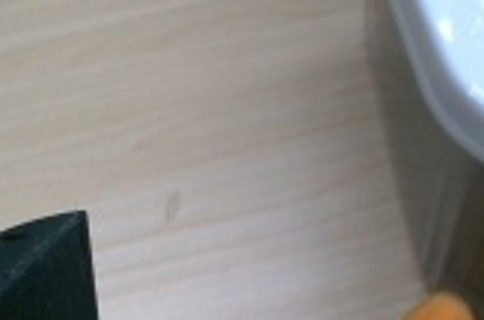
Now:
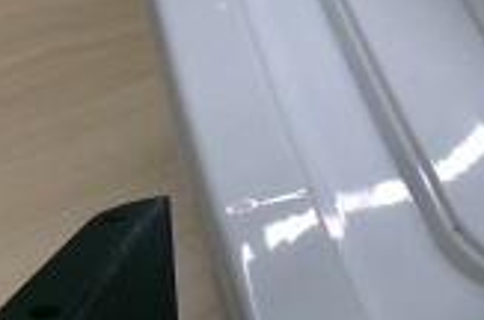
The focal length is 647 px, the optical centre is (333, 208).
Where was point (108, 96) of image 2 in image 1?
[280, 27]
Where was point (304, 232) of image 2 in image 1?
[470, 0]
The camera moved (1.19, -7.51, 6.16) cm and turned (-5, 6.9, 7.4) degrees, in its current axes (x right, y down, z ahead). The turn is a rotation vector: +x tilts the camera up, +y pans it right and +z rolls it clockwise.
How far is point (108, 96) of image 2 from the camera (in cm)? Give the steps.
Same point in image 1: (280, 27)
Lens distortion: small
Corrected for the turn = (280, 27) rotated by (5, -6.9, -7.4) degrees = (170, -26)
Disparity in y = -26 - 96 = -122 px
Pixels from centre = -26 - 208 = -234 px
Depth = (focal length × move down - pixels from centre × move ahead) / disparity = (647 × (-7.51) - (-234) × 6.16) / (-122) = (-4858.97 - (-1441.44)) / (-122) = -3417.53 / (-122) = 28.0 cm
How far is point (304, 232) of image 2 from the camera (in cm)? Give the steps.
Same point in image 1: (470, 0)
Lens distortion: small
Corrected for the turn = (470, 0) rotated by (5, -6.9, -7.4) degrees = (362, -72)
Disparity in y = -72 - 232 = -304 px
Pixels from centre = -72 - 208 = -280 px
Depth = (focal length × move down - pixels from centre × move ahead) / disparity = (647 × (-7.51) - (-280) × 6.16) / (-304) = (-4858.97 - (-1724.8)) / (-304) = -3134.17 / (-304) = 10.3 cm
